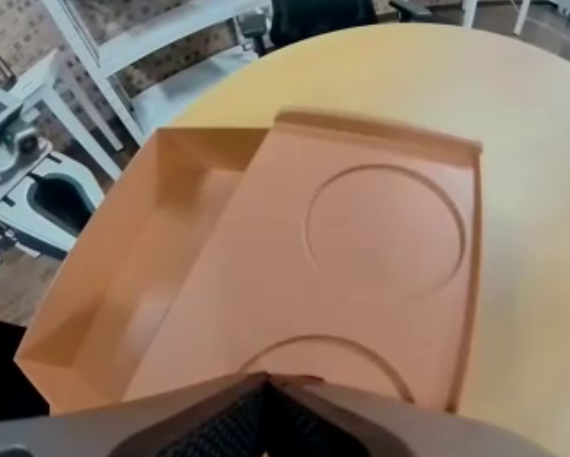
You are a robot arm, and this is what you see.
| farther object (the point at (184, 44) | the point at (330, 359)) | The point at (184, 44) |
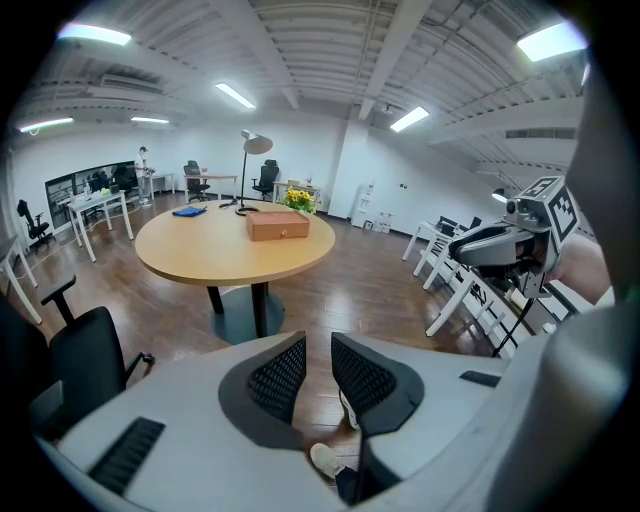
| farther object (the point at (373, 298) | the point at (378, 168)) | The point at (378, 168) |
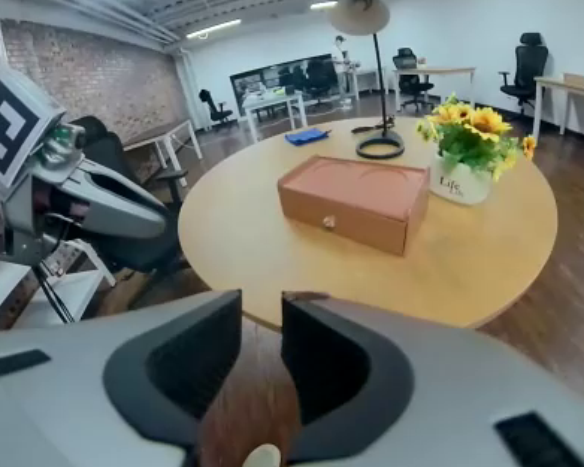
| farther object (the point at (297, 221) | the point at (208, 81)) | The point at (208, 81) |
